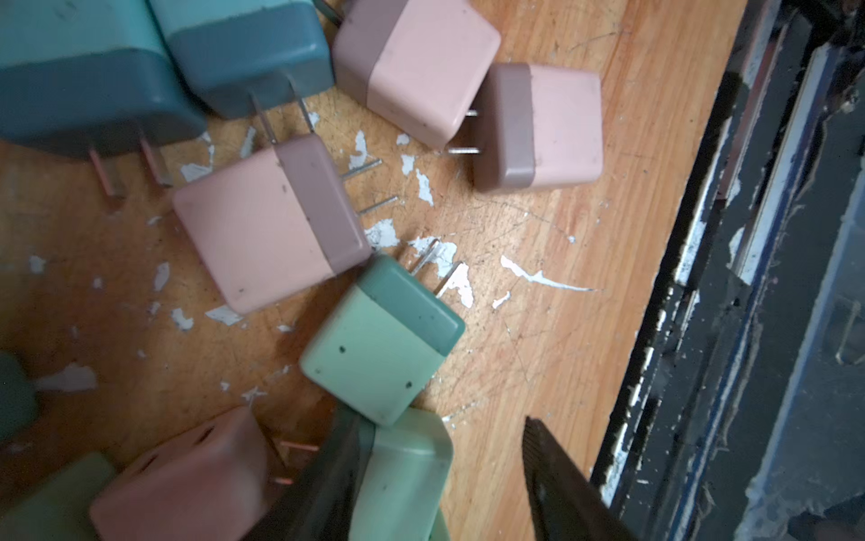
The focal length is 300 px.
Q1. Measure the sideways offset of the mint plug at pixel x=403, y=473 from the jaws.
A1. Left: 0.5 inches

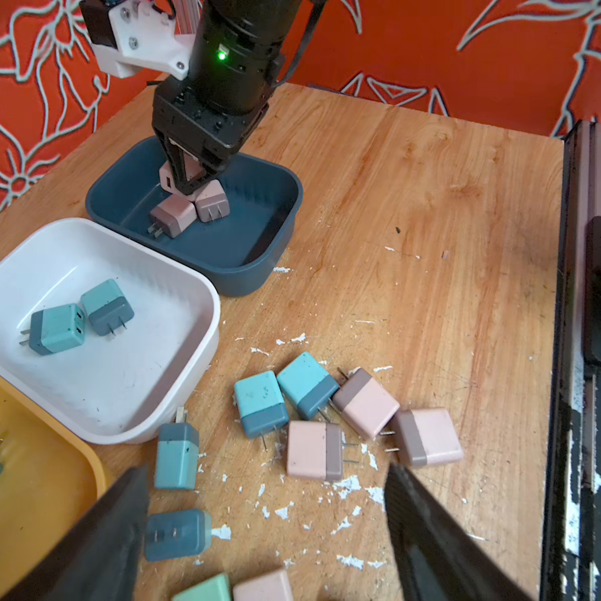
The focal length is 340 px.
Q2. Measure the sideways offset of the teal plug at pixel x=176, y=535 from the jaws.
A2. Left: 2.4 inches

